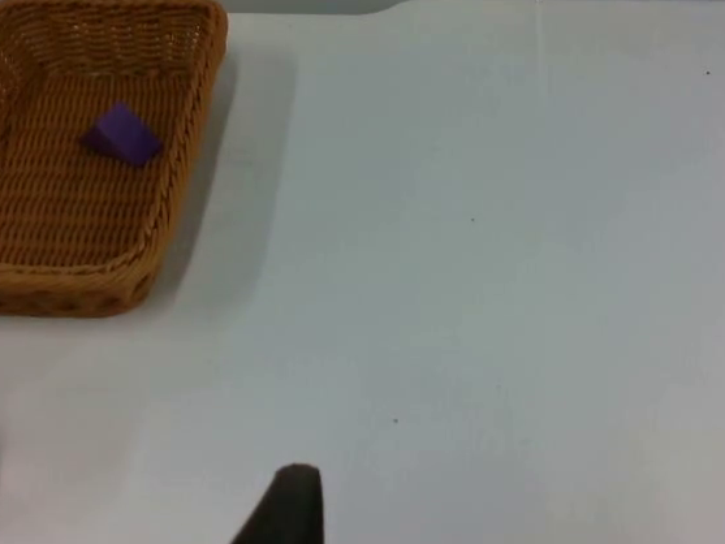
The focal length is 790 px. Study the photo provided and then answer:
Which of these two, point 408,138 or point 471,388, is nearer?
point 471,388

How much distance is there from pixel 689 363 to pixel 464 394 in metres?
0.131

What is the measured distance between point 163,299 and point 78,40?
0.273 meters

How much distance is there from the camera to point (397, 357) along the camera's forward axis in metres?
0.468

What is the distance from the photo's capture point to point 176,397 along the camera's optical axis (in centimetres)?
45.4

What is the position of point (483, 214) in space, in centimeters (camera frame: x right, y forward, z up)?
(8.3, 54.8, 4.0)

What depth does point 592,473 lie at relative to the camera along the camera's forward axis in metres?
0.413

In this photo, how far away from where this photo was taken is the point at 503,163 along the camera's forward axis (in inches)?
23.00

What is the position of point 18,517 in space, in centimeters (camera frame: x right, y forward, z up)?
(-17.8, 40.8, -12.7)

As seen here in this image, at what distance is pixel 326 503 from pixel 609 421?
0.528 ft

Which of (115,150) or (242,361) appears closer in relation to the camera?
(242,361)

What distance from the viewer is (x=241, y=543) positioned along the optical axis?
0.296 feet

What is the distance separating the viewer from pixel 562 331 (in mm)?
477

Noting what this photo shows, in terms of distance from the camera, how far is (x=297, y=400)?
1.477 feet

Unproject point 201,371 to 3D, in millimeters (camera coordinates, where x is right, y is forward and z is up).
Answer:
(-95, 466, -59)

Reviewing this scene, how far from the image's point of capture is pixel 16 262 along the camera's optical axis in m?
0.527

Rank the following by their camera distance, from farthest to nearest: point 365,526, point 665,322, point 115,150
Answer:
point 115,150 > point 665,322 > point 365,526

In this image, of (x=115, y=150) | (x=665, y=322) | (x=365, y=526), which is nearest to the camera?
(x=365, y=526)

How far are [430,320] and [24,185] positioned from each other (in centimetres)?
31.5

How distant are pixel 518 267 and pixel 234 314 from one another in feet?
0.603

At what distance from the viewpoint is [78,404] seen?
0.454 m

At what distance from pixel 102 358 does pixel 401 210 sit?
0.221 metres

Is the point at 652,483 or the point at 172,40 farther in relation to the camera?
the point at 172,40
